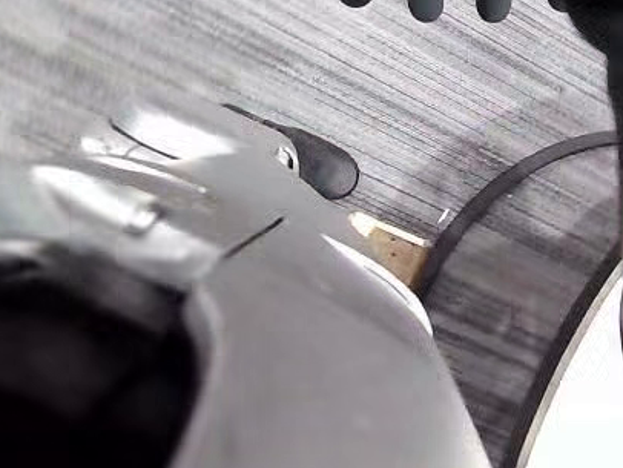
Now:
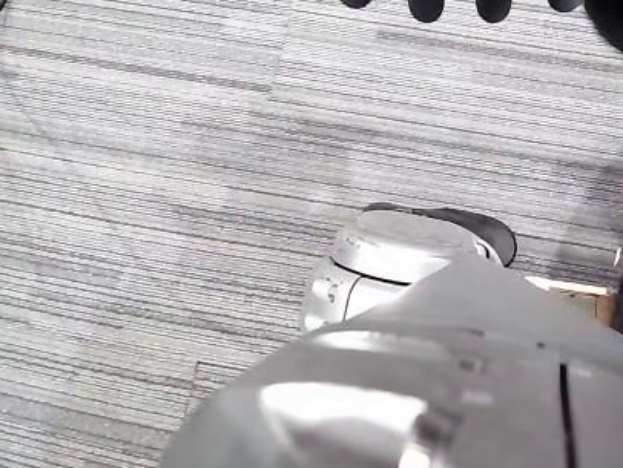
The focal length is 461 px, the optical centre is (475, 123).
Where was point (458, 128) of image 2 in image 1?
[338, 57]
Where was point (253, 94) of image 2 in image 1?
out of view
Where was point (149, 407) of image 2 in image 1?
out of view
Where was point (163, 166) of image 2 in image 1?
out of view
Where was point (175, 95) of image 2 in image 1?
out of view
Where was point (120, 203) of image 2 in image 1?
out of view
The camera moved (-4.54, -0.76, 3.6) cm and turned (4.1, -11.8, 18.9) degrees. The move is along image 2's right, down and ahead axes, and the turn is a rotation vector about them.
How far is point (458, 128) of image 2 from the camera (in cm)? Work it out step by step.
Same point in image 1: (338, 57)
Lens distortion: small
With the camera's turn undone = (338, 57) rotated by (-4.1, 11.8, -18.9) degrees = (428, 122)
Parallax in x = 428 - 458 = -30 px
Pixels from centre = 428 - 475 = -47 px
Depth = (focal length * move right - pixels from centre * move ahead) / parallax = (461 * (-4.54) - (-47) * 3.6) / (-30) = (-2092.94 - (-169.2)) / (-30) = -1923.74 / (-30) = 64.1 cm
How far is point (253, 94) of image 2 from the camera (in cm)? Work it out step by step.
Same point in image 1: out of view, so can't triangulate
Depth ~ 65.6 cm
